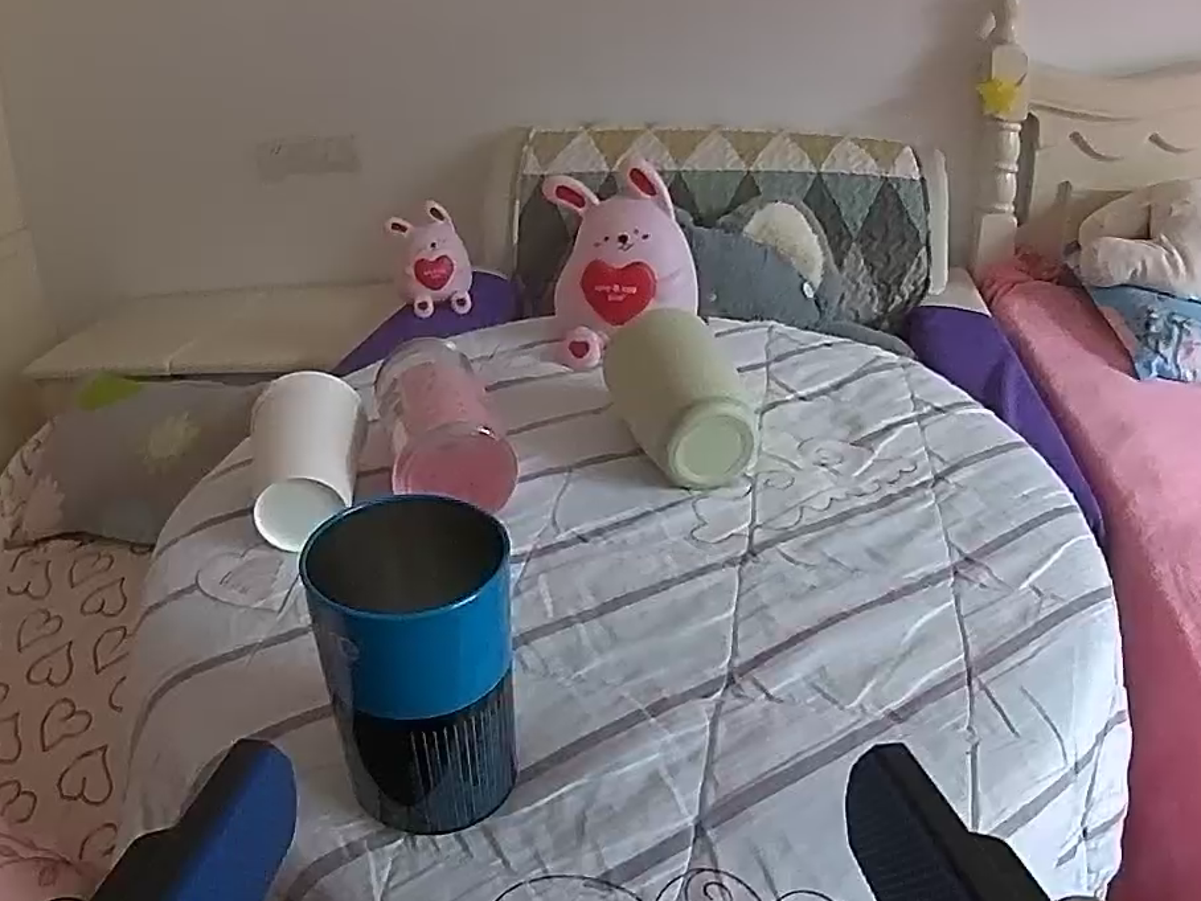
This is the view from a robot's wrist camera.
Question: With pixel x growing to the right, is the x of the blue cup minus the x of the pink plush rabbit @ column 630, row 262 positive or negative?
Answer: negative

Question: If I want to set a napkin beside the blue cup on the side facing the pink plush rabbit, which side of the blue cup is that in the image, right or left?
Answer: right

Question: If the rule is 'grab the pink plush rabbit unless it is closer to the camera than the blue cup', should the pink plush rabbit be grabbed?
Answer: yes

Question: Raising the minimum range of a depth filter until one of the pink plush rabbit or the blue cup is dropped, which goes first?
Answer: the blue cup

